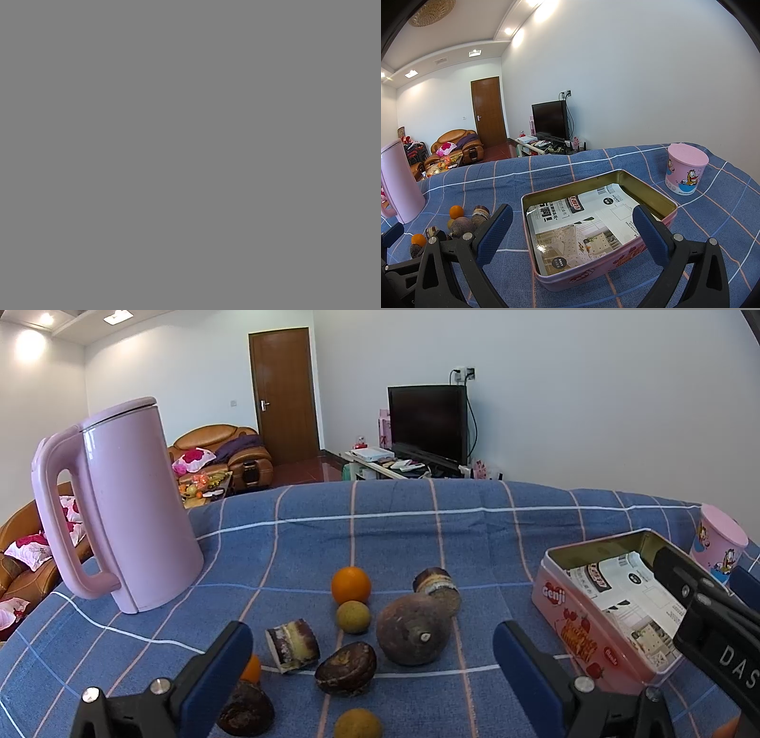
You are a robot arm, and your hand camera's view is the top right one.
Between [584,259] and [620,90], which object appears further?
[620,90]

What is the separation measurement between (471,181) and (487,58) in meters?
4.725

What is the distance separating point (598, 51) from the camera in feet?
3.397

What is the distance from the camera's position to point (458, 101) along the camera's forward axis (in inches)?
111.38

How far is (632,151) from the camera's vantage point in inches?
13.24

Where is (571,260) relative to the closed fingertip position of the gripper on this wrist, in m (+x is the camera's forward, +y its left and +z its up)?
(0.030, 0.001, -0.090)

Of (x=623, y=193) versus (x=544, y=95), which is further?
(x=544, y=95)

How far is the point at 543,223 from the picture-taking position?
0.224m

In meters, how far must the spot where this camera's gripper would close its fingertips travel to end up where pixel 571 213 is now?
0.125

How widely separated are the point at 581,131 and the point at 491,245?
5.089ft

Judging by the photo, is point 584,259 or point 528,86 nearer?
point 584,259

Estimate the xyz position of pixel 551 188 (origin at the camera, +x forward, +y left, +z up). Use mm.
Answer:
(244, 35, -44)

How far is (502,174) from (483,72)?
451.8 cm

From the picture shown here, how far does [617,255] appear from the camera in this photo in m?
0.124

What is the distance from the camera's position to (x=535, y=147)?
1.808 meters

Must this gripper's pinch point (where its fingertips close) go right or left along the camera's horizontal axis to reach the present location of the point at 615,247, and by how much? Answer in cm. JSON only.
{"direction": "right", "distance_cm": 5.8}

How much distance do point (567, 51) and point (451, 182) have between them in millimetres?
1716

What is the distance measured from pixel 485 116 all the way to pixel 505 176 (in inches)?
164.51

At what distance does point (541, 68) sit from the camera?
5.923 feet

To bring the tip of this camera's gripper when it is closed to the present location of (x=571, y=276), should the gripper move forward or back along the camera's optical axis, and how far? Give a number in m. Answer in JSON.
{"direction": "back", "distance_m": 0.020}

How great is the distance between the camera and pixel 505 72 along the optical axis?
10.205 ft

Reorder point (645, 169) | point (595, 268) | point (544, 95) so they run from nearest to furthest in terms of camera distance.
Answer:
point (595, 268) < point (645, 169) < point (544, 95)

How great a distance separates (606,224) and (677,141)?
93.6 centimetres

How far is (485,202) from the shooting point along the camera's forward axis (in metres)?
0.272

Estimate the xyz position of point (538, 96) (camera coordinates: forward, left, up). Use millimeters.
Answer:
(2092, 537, 1064)

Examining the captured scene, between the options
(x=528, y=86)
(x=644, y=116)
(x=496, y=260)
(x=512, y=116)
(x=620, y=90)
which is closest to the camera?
(x=496, y=260)

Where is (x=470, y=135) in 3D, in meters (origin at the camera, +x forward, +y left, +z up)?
(2.852, 2.456, 0.656)
